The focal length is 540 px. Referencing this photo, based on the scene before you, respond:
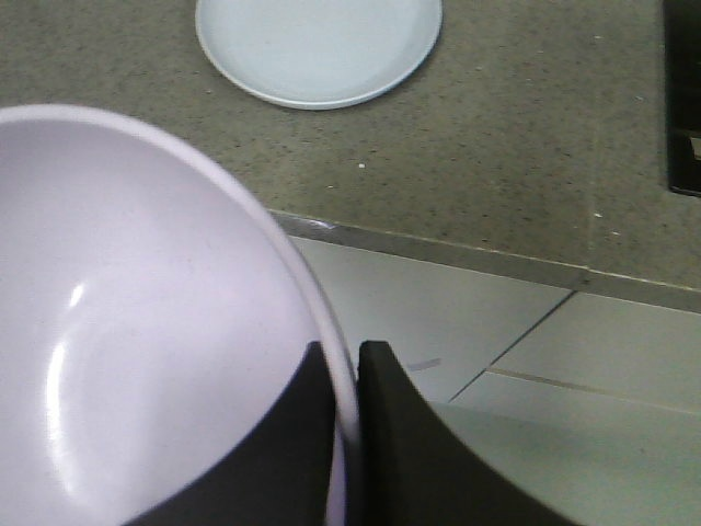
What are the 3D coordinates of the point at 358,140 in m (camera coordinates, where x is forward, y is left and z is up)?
(0.452, -0.005, 0.087)

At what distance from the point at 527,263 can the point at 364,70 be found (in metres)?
0.213

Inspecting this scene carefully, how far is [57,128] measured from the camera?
0.412 ft

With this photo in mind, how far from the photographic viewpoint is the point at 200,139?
1.476ft

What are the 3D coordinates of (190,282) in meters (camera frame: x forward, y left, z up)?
(0.156, 0.047, -0.010)

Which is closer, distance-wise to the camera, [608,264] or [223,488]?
[223,488]

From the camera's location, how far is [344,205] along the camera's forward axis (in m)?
0.423

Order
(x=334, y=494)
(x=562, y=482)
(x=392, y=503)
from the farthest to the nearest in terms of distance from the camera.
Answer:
(x=562, y=482)
(x=334, y=494)
(x=392, y=503)

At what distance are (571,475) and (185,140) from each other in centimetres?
107.7

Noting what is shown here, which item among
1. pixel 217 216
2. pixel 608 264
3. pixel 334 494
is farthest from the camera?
pixel 608 264

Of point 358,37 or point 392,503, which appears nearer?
point 392,503

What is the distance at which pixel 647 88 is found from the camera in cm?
47.7

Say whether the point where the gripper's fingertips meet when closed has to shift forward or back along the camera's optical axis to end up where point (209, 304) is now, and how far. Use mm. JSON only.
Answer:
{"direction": "forward", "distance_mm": 35}

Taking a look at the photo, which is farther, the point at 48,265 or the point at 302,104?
the point at 302,104

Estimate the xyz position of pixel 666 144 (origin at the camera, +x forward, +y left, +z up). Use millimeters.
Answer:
(449, -256, 83)

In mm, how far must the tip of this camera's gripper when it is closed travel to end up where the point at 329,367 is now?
20

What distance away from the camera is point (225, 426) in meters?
0.152

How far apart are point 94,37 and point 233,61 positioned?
13.2cm

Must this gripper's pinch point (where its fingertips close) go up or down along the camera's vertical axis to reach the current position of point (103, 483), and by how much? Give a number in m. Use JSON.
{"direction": "down", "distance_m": 0.038}

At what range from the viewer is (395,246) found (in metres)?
0.424

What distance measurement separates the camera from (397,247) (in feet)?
1.396

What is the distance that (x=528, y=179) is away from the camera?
0.438 m

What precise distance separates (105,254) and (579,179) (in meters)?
0.381

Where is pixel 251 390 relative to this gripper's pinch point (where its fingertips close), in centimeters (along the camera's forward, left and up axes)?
(3.0, 2.8, -1.0)

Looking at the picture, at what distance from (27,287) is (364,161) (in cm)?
31.4

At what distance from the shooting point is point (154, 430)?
157 millimetres

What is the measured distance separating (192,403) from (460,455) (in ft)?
0.334
